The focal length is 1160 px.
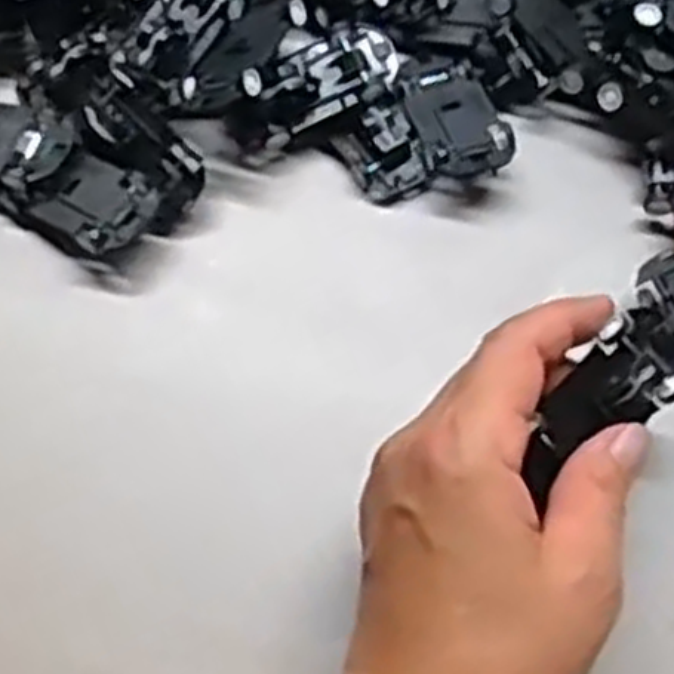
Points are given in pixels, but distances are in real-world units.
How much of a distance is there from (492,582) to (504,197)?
175mm

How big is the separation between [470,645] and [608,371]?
0.340 feet

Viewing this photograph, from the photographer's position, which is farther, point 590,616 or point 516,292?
point 516,292

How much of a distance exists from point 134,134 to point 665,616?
0.791 feet

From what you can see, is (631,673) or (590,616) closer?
(590,616)

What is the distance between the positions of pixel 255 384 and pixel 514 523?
0.392 ft

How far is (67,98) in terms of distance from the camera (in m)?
0.432

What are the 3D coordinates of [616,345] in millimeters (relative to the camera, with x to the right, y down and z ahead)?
(85, 3, 350)

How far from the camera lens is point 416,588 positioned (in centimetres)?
29.4

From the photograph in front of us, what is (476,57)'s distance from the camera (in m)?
0.436

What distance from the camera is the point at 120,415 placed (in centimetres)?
39.2

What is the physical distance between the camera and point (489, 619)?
0.287 meters

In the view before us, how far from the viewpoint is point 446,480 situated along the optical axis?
29.6cm

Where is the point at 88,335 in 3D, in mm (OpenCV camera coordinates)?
(-85, -1, 403)

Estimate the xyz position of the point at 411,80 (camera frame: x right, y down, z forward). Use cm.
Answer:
(2.8, -9.8, 43.9)

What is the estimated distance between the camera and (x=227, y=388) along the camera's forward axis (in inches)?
15.35

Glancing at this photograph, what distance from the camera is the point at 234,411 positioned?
0.386m

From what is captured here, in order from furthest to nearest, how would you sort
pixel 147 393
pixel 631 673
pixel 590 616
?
pixel 147 393 > pixel 631 673 > pixel 590 616

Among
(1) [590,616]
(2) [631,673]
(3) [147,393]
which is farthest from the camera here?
(3) [147,393]

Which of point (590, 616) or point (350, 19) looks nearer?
point (590, 616)

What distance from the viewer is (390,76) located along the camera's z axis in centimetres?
42.3

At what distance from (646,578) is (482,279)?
11.4cm

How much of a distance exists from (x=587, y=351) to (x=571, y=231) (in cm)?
7.1
